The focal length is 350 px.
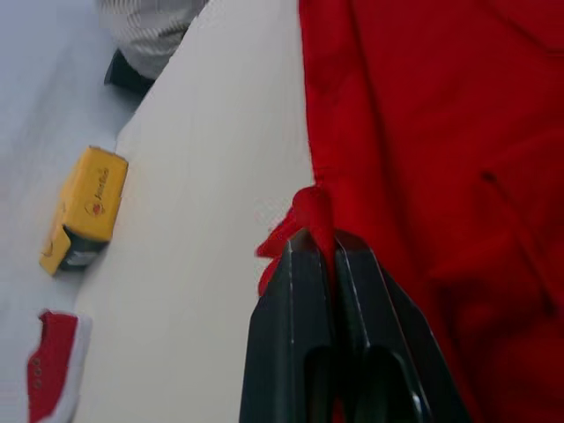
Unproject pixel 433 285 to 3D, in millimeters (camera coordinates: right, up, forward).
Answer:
(52, -26, 119)

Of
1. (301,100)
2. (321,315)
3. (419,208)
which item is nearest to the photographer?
(321,315)

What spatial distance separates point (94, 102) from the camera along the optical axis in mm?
843

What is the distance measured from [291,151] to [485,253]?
6.55 inches

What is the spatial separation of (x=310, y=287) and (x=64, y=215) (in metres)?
0.595

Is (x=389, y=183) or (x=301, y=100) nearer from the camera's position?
(x=389, y=183)

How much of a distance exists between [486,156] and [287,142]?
153 millimetres

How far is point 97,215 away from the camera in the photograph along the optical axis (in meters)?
0.565

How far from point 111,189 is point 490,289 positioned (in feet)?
2.025

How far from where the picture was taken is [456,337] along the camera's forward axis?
0.357 feet

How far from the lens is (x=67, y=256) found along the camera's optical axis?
1.879 feet

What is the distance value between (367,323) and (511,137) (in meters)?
0.113

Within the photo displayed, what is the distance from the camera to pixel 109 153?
2.114ft

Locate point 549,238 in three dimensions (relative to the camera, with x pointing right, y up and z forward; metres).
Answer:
(0.083, -0.008, 0.106)

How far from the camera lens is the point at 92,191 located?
22.93 inches

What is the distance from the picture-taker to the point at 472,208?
12.5 centimetres

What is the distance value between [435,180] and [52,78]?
3.097ft

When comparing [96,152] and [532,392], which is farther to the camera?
[96,152]

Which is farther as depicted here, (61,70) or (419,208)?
(61,70)

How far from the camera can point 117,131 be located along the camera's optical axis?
2.779 ft

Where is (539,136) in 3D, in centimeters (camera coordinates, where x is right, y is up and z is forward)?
(9.5, 2.8, 12.6)

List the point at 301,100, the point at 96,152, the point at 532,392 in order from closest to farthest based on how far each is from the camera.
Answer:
the point at 532,392, the point at 301,100, the point at 96,152

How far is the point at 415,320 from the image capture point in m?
0.063
